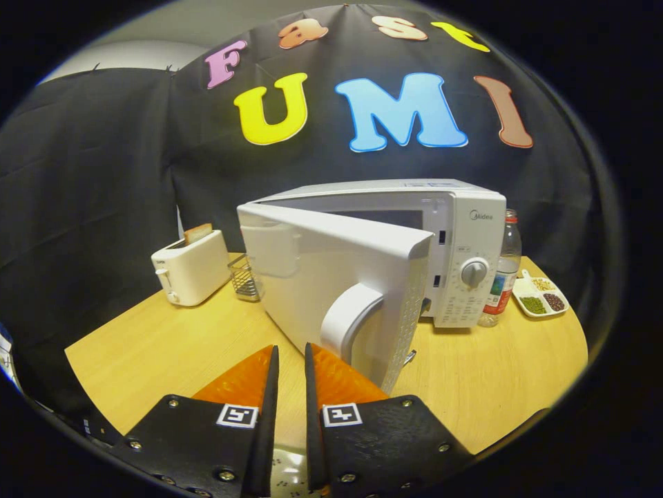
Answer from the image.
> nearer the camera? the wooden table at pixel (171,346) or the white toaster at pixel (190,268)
The wooden table, by the look of it.
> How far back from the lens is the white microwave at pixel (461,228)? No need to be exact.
The camera is 25 centimeters from the white microwave at pixel (461,228).
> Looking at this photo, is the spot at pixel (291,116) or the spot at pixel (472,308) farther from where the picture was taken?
The spot at pixel (291,116), it's more distant.
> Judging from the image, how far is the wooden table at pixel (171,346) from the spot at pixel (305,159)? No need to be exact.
Straight line: 69 centimeters.
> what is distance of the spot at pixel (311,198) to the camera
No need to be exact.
It's about 31 centimeters away.
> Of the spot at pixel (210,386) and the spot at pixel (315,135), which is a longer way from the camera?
The spot at pixel (315,135), I'd say.
